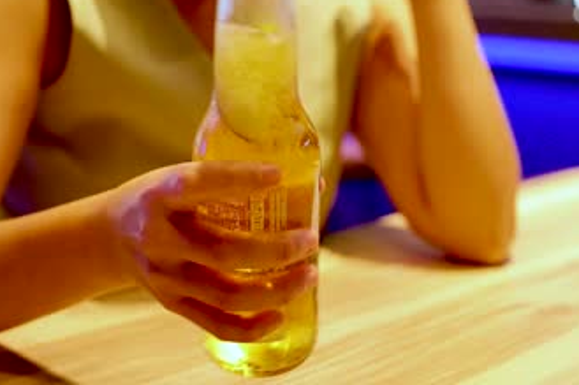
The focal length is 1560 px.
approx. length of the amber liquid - 16.2 centimeters
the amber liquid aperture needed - 5.9 centimeters
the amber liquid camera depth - 72.8 centimeters
